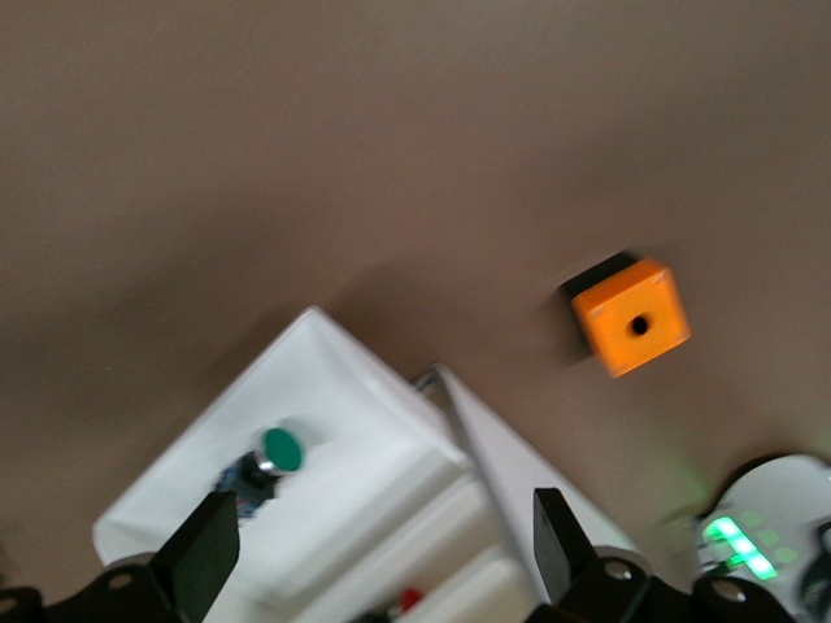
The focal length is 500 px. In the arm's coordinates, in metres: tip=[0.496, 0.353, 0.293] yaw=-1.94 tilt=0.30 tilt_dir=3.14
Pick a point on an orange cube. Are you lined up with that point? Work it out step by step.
Orange cube: pixel (632, 316)
Going straight down, the gripper lands at: (364, 252)
Offset right in the picture ≈ 0.224 m
Offset up in the picture ≈ -0.050 m
Picture right, in the arm's axes = (cos(yaw), sin(yaw)) = (cos(-1.94), sin(-1.94)) = (-0.361, -0.933)
Picture up, in the arm's axes = (-sin(yaw), cos(yaw)) = (0.933, -0.361)
Move = offset right × picture right + offset up × picture up = 0.224 × (-0.361, -0.933) + (-0.050) × (0.933, -0.361) = (-0.128, -0.191) m
Target = tip + move = (0.496, 0.353) + (-0.128, -0.191) = (0.368, 0.162) m
Length of the move = √((-0.128)² + (-0.191)²) = 0.230 m
Lined up (within 0.02 m)? 0.230 ≥ 0.02, so no
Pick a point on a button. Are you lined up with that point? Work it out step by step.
Button: pixel (266, 460)
Going straight down, the gripper lands at: (364, 252)
Offset right in the picture ≈ -0.087 m
Offset up in the picture ≈ -0.145 m
Picture right, in the arm's axes = (cos(yaw), sin(yaw)) = (cos(-1.94), sin(-1.94)) = (-0.361, -0.933)
Picture up, in the arm's axes = (-sin(yaw), cos(yaw)) = (0.933, -0.361)
Move = offset right × picture right + offset up × picture up = -0.087 × (-0.361, -0.933) + (-0.145) × (0.933, -0.361) = (-0.104, 0.134) m
Target = tip + move = (0.496, 0.353) + (-0.104, 0.134) = (0.392, 0.487) m
Length of the move = √((-0.104)² + 0.134²) = 0.170 m
Lined up (within 0.02 m)? 0.170 ≥ 0.02, so no
